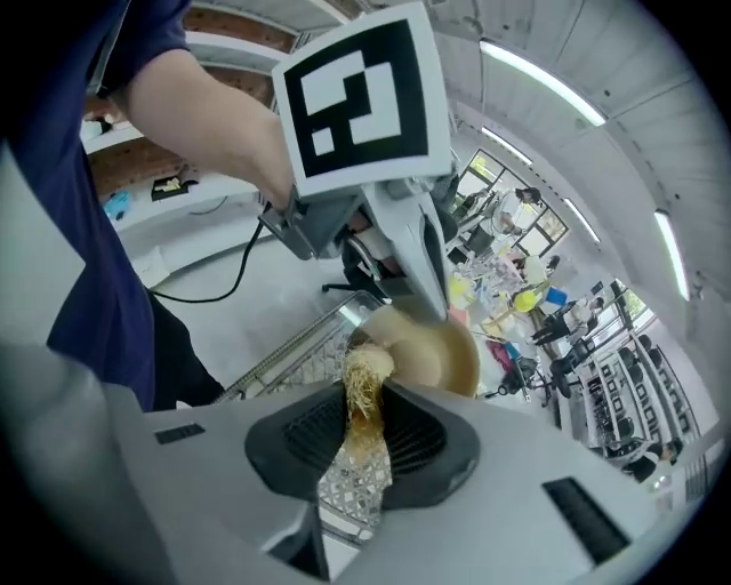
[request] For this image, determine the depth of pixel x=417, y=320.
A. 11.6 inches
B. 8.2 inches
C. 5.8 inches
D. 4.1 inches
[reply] C
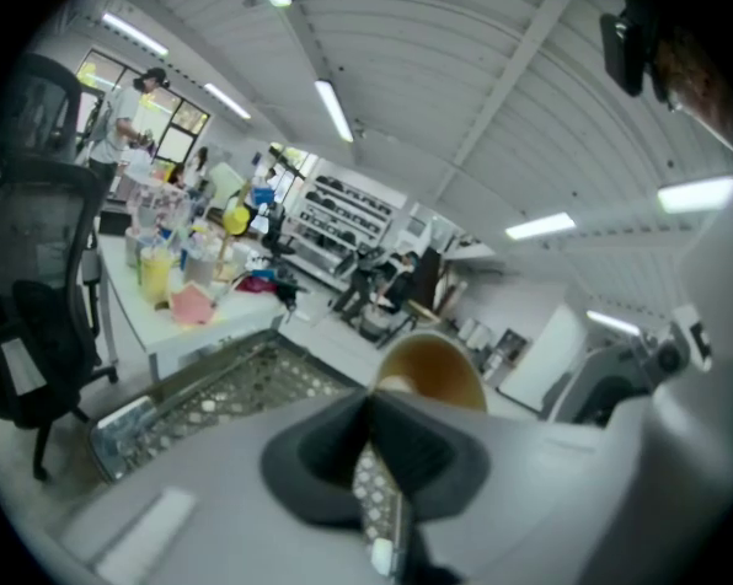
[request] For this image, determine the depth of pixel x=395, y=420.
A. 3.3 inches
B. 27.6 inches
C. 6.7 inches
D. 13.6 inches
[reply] A
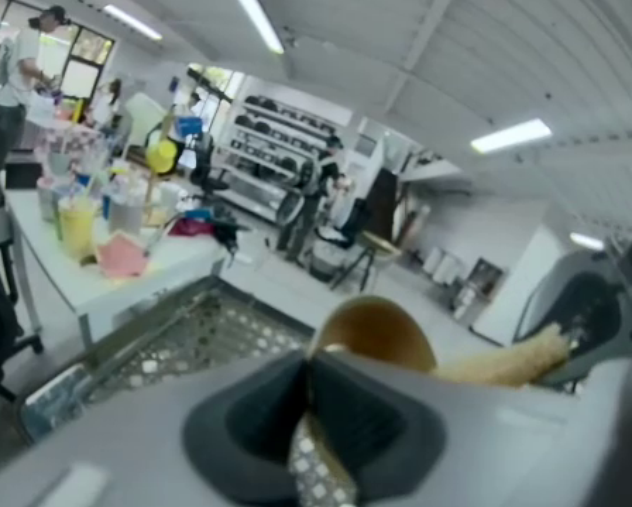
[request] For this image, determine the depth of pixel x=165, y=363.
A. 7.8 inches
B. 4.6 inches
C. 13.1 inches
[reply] C
